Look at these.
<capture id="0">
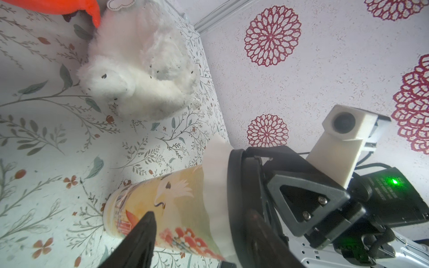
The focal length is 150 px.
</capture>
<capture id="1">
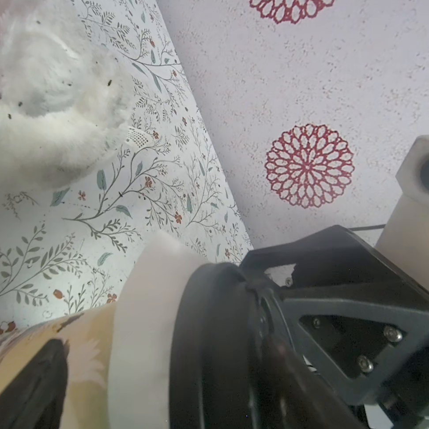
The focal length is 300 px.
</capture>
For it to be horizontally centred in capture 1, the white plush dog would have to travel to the right.
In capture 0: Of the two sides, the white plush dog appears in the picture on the left.
